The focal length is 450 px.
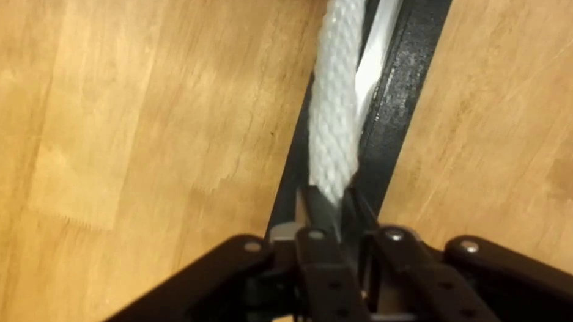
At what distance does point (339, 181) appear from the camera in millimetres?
169

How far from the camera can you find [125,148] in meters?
0.36

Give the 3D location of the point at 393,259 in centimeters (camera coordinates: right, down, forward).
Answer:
(2.8, 2.6, 11.9)

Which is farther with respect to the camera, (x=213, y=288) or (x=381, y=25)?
(x=381, y=25)

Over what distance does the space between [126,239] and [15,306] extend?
130 mm

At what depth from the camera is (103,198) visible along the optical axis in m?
0.36

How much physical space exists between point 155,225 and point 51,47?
6.50 inches

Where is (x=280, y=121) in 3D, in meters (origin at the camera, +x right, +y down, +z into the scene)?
(-0.005, -0.030, 0.346)

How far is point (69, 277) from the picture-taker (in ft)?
1.25

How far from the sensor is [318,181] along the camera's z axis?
170mm

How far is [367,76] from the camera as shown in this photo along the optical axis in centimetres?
27.9

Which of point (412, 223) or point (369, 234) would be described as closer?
point (369, 234)

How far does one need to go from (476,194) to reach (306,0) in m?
0.19

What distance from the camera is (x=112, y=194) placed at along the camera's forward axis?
0.36 metres

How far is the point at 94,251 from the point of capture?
1.226 ft

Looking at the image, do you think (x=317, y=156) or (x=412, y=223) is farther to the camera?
(x=412, y=223)

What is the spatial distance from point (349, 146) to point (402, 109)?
0.13m
